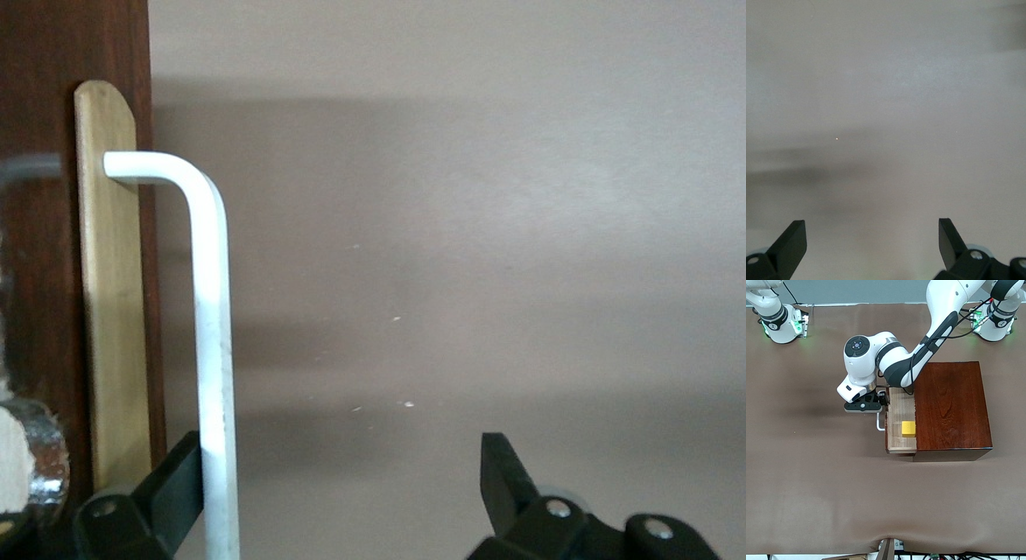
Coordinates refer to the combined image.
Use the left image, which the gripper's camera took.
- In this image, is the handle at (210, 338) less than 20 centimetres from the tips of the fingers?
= Yep.
